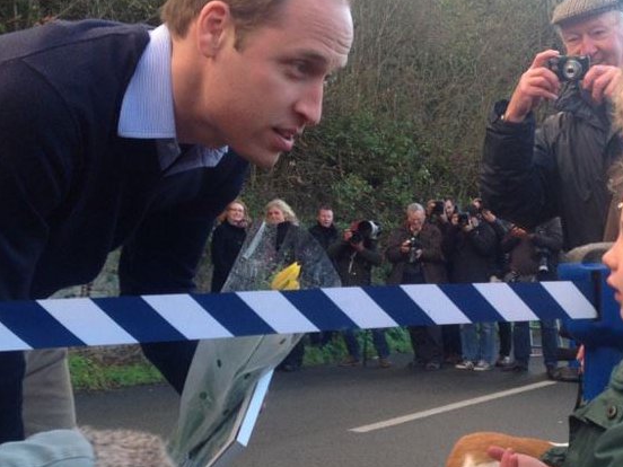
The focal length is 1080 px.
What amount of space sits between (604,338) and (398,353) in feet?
43.0

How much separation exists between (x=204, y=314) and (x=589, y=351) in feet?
3.17

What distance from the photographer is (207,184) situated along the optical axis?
2.76 m

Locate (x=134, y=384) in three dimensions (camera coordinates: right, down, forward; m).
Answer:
(-1.79, 1.53, 11.24)

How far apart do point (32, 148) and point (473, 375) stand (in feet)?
36.9

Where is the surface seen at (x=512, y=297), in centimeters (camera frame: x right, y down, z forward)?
(56, 18, 297)

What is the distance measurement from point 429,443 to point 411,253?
611 centimetres

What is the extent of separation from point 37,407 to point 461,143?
57.3 feet

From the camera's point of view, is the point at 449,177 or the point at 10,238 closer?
the point at 10,238

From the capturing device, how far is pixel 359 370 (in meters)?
13.4

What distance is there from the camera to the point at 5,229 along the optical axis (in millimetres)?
2088

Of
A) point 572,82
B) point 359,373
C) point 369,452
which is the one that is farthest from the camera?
point 359,373

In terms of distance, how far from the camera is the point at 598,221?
3441 mm

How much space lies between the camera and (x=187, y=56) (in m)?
2.42

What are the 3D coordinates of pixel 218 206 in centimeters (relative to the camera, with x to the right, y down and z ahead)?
(-25, -7, 289)

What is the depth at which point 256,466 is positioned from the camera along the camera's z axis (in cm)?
720

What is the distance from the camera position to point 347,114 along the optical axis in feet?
59.1

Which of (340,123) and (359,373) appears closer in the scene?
(359,373)

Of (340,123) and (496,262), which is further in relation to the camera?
(340,123)

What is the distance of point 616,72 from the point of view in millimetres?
3376

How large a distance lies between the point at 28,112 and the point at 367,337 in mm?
12431

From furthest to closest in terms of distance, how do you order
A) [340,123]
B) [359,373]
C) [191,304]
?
[340,123] > [359,373] > [191,304]

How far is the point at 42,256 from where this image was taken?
2.52 m
